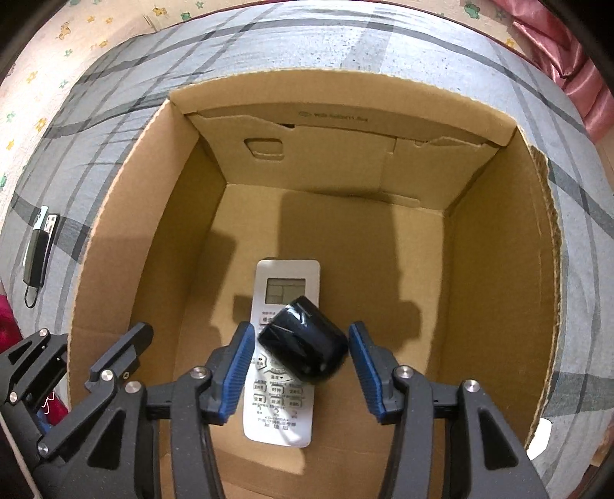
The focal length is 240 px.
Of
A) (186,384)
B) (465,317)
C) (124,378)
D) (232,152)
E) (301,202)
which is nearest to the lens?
(186,384)

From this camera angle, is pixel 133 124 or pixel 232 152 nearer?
pixel 232 152

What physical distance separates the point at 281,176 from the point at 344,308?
0.117 m

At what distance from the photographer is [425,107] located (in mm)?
89

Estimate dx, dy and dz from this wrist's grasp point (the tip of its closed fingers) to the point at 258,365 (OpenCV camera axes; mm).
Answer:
(-31, 30, 18)

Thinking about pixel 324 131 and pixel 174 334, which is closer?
pixel 324 131

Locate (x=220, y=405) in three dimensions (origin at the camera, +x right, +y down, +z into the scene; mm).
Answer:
(-28, 47, 67)

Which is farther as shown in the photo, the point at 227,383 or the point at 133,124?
the point at 133,124

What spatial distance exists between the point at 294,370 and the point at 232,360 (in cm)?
4.1

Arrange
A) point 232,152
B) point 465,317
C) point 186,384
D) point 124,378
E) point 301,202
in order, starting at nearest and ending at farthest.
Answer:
point 186,384, point 124,378, point 465,317, point 232,152, point 301,202

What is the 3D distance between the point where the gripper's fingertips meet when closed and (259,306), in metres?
0.047

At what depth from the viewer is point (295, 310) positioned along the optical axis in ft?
0.390

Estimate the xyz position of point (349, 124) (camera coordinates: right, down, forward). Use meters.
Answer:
(0.027, -0.083, 0.118)

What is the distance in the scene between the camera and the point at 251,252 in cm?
19.1

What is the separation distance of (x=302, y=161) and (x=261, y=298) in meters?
0.105

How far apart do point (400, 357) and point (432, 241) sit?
0.096 metres

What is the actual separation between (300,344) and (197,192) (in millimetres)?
139

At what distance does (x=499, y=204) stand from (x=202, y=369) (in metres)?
0.171

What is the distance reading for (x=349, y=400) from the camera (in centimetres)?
15.2

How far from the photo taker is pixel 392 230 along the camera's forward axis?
18.0 cm

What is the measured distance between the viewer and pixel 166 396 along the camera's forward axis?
6.7cm

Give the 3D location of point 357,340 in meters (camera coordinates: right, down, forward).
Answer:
(0.025, 0.035, 0.105)

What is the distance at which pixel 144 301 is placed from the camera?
0.129 meters

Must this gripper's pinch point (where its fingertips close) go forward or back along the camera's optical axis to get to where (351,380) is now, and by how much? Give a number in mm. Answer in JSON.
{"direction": "forward", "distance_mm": 26}

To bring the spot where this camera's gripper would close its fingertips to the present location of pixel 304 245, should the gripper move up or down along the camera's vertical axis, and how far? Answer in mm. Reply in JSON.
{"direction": "up", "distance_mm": 53}

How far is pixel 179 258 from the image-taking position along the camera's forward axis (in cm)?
16.4

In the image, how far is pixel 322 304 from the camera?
17.3 cm
